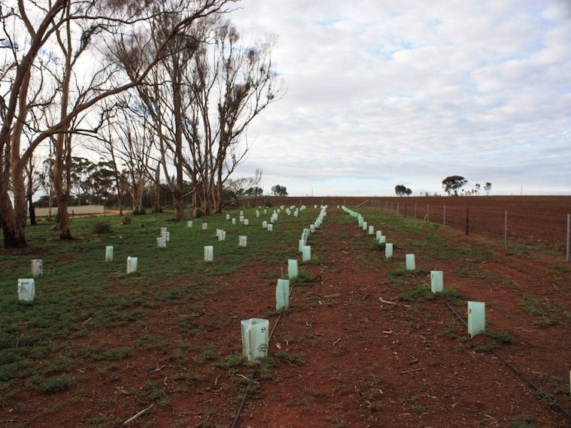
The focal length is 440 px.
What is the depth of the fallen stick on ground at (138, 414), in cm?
354.6
